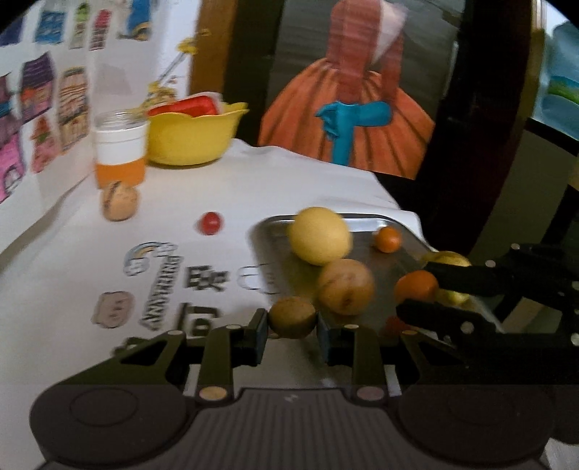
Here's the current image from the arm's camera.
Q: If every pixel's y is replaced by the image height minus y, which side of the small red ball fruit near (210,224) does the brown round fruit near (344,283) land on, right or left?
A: Right.
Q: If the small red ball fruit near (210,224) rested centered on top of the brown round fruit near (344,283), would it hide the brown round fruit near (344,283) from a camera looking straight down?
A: No.
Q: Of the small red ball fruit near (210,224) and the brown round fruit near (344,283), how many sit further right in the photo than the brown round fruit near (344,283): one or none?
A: None.
